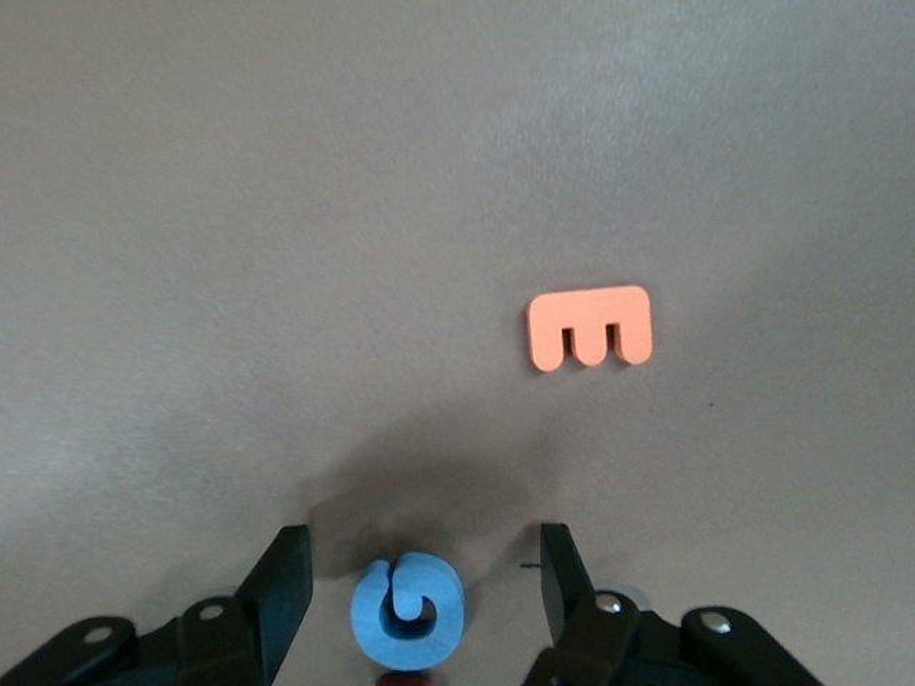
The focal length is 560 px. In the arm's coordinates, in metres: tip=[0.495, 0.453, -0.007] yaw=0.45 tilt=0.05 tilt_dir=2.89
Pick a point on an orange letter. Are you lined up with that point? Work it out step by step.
Orange letter: pixel (589, 326)
Where the gripper would land: (424, 546)
Offset right in the image ≈ 0.045 m
Offset up in the image ≈ 0.065 m
Image right, in the arm's axes = (cos(yaw), sin(yaw)) = (cos(0.45), sin(0.45)) = (0.900, 0.435)
Image up, in the arm's axes = (-sin(yaw), cos(yaw)) = (-0.435, 0.900)
Move = offset right * image right + offset up * image up = 0.045 * (0.900, 0.435) + 0.065 * (-0.435, 0.900) = (0.012, 0.078) m
Target = tip + move = (0.495, 0.453) + (0.012, 0.078) = (0.507, 0.531) m
Distance to move = sqrt(0.012^2 + 0.078^2) = 0.079 m
Lined up (within 0.02 m)? 0.079 >= 0.02, so no
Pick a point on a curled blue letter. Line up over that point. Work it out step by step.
Curled blue letter: pixel (408, 613)
Where the gripper would land: (424, 546)
Offset right in the image ≈ -0.003 m
Offset up in the image ≈ -0.013 m
Image right, in the arm's axes = (cos(yaw), sin(yaw)) = (cos(0.45), sin(0.45)) = (0.900, 0.435)
Image up, in the arm's axes = (-sin(yaw), cos(yaw)) = (-0.435, 0.900)
Move = offset right * image right + offset up * image up = -0.003 * (0.900, 0.435) + (-0.013) * (-0.435, 0.900) = (0.003, -0.013) m
Target = tip + move = (0.495, 0.453) + (0.003, -0.013) = (0.498, 0.440) m
Distance to move = sqrt(0.003^2 + (-0.013)^2) = 0.013 m
Lined up already (within 0.02 m)? 0.013 < 0.02, so yes
